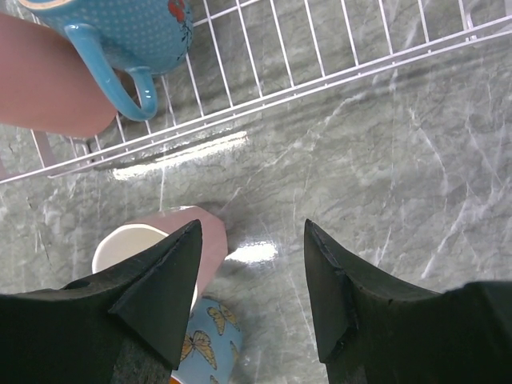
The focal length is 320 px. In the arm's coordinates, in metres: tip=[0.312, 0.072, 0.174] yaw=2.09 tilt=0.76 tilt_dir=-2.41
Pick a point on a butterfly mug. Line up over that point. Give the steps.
Butterfly mug: pixel (212, 344)
Where the gripper would land: (292, 187)
Error right in the picture ~ -0.061 m
Error up in the picture ~ -0.133 m
Picture right, in the arm's axes = (cos(yaw), sin(yaw)) = (cos(2.09), sin(2.09)) = (-0.496, 0.868)
Picture up, in the arm's axes = (-sin(yaw), cos(yaw)) = (-0.868, -0.496)
Move = error right * picture right + error up * picture up = -0.061 * (-0.496, 0.868) + (-0.133) * (-0.868, -0.496) = (0.146, 0.013) m
Target = tip + move = (0.312, 0.072) + (0.146, 0.013) = (0.458, 0.085) m
Length of the move = sqrt(0.146**2 + 0.013**2) = 0.147 m
Lined up already (within 0.02 m)? 0.147 >= 0.02, so no
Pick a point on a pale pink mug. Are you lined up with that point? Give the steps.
Pale pink mug: pixel (214, 232)
Where the gripper would land: (292, 187)
Error right in the picture ~ -0.066 m
Error up in the picture ~ -0.038 m
Picture right, in the arm's axes = (cos(yaw), sin(yaw)) = (cos(2.09), sin(2.09)) = (-0.496, 0.868)
Picture up, in the arm's axes = (-sin(yaw), cos(yaw)) = (-0.868, -0.496)
Move = error right * picture right + error up * picture up = -0.066 * (-0.496, 0.868) + (-0.038) * (-0.868, -0.496) = (0.066, -0.038) m
Target = tip + move = (0.312, 0.072) + (0.066, -0.038) = (0.378, 0.034) m
Length of the move = sqrt(0.066**2 + (-0.038)**2) = 0.076 m
Lined up (within 0.02 m)? 0.076 >= 0.02, so no
